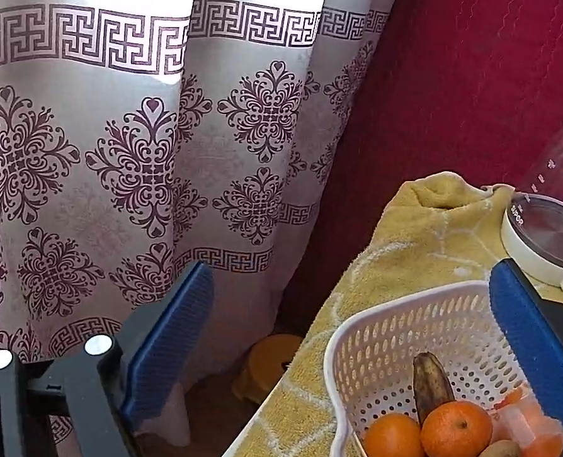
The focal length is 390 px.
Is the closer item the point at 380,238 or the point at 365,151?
the point at 380,238

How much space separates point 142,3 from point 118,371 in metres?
0.288

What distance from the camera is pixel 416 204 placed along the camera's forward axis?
1.440 ft

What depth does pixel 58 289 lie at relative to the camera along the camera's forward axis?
1.435 feet

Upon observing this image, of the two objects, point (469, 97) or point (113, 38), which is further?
point (469, 97)

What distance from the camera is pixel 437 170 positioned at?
82.6 centimetres

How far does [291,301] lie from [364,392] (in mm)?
953

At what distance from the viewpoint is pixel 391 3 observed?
743 millimetres

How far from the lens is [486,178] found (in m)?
0.763

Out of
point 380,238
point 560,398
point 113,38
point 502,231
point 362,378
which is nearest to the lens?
point 560,398

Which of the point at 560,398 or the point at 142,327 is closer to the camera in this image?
the point at 560,398

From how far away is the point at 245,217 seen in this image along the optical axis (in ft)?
2.066

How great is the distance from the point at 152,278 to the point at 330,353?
0.291m

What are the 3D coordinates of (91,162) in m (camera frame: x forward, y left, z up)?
(0.351, 0.192, 0.057)

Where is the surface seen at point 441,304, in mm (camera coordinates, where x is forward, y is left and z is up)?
(251, -109, -57)

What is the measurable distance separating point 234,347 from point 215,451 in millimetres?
290

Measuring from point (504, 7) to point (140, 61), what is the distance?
29.84 inches

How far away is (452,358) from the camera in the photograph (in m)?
0.275

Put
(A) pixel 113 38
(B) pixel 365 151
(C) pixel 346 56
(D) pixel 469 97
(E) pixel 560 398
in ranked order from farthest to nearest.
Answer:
(B) pixel 365 151
(D) pixel 469 97
(C) pixel 346 56
(A) pixel 113 38
(E) pixel 560 398

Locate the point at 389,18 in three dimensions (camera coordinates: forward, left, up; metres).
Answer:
(0.780, -0.243, 0.488)

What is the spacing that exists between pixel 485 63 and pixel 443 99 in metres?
0.129

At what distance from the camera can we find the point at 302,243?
0.897 m

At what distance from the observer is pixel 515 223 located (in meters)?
0.392
